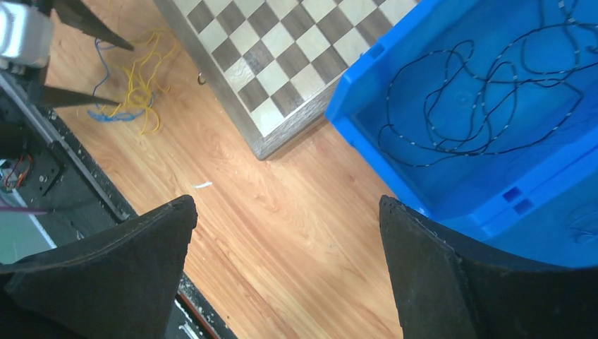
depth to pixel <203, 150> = 41 cm
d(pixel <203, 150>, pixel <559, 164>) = 36 cm
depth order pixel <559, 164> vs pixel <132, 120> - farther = pixel <132, 120>
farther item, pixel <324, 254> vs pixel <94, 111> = pixel <94, 111>
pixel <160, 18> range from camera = 42 cm
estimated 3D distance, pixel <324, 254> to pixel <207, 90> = 26 cm
